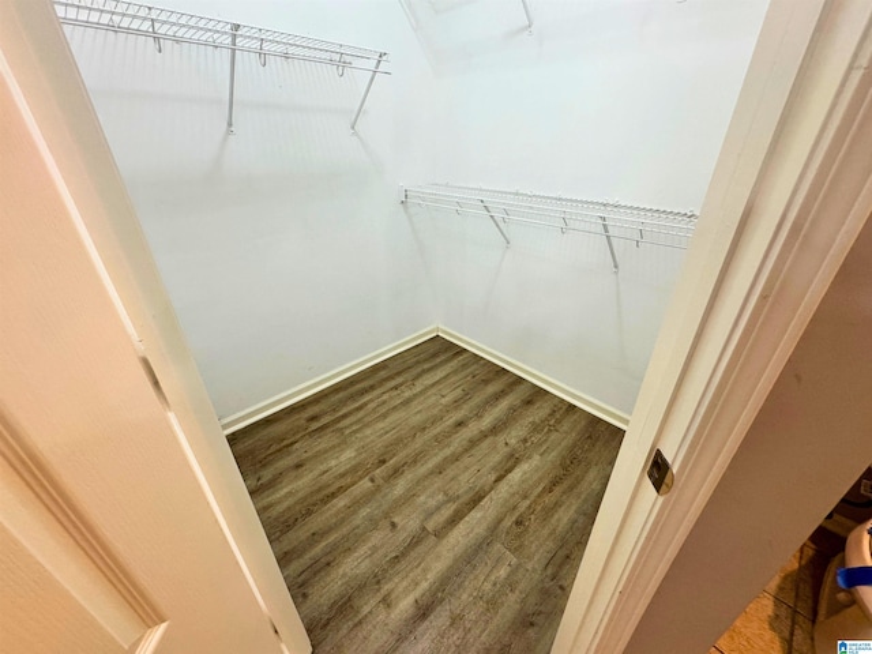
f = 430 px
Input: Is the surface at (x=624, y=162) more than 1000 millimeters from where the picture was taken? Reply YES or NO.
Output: YES.
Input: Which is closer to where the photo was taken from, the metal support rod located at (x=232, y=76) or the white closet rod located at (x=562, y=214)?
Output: The metal support rod.
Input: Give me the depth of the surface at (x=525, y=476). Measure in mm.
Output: 1555 millimeters.
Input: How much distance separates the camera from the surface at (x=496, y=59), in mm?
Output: 1633 millimeters.
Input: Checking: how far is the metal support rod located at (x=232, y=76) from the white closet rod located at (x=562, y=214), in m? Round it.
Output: 1.17 meters.
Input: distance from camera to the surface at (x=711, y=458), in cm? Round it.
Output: 58 centimeters.
